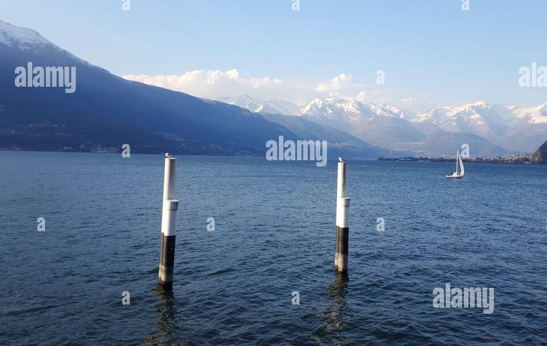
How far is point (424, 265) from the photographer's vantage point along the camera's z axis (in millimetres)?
33999

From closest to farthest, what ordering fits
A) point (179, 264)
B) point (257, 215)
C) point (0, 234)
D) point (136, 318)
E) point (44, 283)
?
point (136, 318) < point (44, 283) < point (179, 264) < point (0, 234) < point (257, 215)

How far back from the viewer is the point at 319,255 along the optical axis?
1435 inches

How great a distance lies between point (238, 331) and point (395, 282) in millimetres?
13431

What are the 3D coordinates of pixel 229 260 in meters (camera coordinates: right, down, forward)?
(-3.61, 7.24, 34.64)

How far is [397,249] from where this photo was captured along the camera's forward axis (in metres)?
39.4

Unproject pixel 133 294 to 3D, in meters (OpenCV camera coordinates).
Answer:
(-8.61, 7.48, 26.07)

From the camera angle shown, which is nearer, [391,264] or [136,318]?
[136,318]

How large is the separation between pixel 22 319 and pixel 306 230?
30.5 m

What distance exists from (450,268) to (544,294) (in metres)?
7.31

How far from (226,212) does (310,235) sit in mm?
19357

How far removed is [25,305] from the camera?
24100 millimetres

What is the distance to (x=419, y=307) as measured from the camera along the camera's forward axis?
24.5 meters

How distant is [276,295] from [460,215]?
47.0 metres

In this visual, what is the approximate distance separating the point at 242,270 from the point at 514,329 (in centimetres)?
1844

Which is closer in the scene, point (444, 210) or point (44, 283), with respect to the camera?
point (44, 283)

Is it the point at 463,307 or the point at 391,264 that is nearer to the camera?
the point at 463,307

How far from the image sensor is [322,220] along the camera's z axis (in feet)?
180

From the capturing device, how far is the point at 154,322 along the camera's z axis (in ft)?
72.0

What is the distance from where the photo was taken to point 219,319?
887 inches

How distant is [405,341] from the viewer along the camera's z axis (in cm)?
1994

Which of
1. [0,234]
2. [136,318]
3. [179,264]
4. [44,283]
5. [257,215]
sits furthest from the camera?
[257,215]

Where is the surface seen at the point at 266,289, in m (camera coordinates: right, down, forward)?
(-0.42, 7.72, 27.49)
